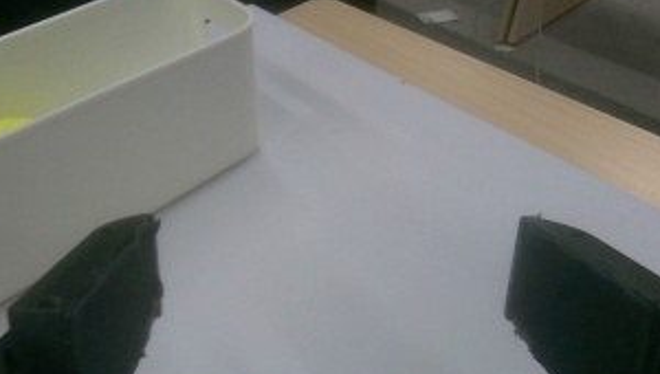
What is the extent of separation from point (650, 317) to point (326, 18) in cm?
48.9

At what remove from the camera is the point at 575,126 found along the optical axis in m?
0.381

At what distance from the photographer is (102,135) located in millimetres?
229

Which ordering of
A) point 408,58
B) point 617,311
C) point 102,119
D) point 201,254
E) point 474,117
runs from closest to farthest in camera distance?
point 617,311 → point 102,119 → point 201,254 → point 474,117 → point 408,58

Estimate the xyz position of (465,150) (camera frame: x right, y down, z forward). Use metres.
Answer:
(0.089, -0.024, 0.330)

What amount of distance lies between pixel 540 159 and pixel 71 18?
1.003ft

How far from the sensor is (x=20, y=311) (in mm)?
59

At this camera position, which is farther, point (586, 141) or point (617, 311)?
point (586, 141)

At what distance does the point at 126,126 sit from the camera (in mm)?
237

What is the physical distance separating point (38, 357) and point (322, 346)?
182 millimetres

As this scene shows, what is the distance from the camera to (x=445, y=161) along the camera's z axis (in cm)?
32.3

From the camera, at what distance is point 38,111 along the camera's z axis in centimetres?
28.5

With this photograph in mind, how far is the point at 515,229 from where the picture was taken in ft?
0.925

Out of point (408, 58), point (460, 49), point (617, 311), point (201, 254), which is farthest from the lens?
point (460, 49)

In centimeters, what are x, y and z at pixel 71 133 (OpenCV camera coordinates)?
(-12.2, -2.6, 21.7)

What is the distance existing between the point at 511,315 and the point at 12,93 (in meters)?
0.295

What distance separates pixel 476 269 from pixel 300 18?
1.160 feet

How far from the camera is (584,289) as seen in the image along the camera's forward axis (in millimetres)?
80

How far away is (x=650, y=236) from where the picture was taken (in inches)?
10.98

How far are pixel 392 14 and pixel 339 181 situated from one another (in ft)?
5.765

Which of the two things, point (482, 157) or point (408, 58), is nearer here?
point (482, 157)

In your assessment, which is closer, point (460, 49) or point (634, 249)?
point (634, 249)

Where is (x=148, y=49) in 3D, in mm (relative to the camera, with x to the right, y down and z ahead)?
(-124, -94, 321)
